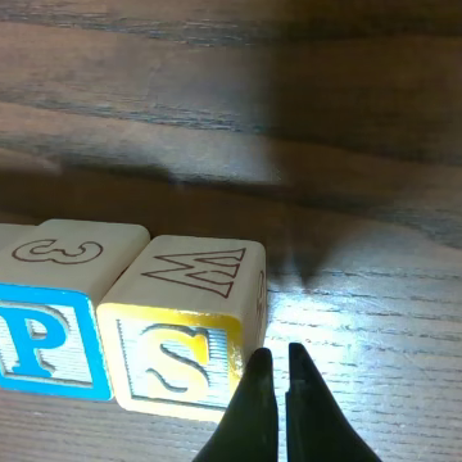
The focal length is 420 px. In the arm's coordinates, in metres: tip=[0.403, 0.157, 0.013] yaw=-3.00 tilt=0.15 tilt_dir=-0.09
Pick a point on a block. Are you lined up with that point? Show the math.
Block: pixel (184, 309)
Where the gripper would land: (278, 326)
Error right in the image ≈ -0.015 m
Error up in the image ≈ 0.022 m
Image right, in the arm's axes = (cos(yaw), sin(yaw)) = (cos(-3.00), sin(-3.00)) = (-0.990, -0.141)
Image up, in the arm's axes = (-sin(yaw), cos(yaw)) = (0.141, -0.990)
Move = error right × image right + error up × image up = -0.015 × (-0.990, -0.141) + 0.022 × (0.141, -0.990) = (0.018, -0.020) m
New position = tip + move = (0.403, 0.157) + (0.018, -0.020) = (0.421, 0.137) m
Distance to move = √(0.018² + (-0.020)²) = 0.027 m
Lined up (within 0.02 m)? 0.027 ≥ 0.02, so no
